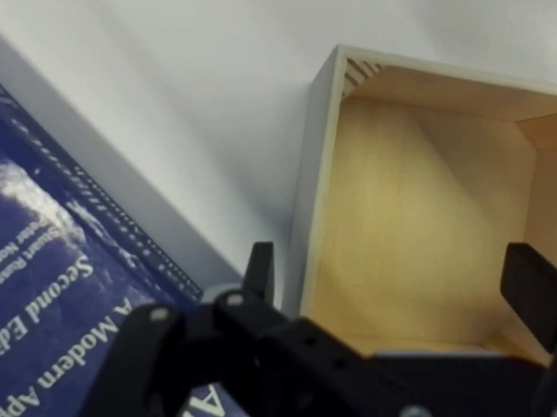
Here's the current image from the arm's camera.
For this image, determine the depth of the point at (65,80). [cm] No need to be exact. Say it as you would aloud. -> Twenty-one centimetres
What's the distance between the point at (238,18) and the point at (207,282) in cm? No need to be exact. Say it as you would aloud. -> Fourteen centimetres
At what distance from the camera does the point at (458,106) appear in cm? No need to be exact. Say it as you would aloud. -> Twenty-one centimetres
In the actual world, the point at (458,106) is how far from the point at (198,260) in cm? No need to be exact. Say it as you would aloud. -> Fifteen centimetres
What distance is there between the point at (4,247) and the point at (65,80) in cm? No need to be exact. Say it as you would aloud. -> Nine centimetres
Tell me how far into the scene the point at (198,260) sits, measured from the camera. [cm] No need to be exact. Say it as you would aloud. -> Twenty-two centimetres
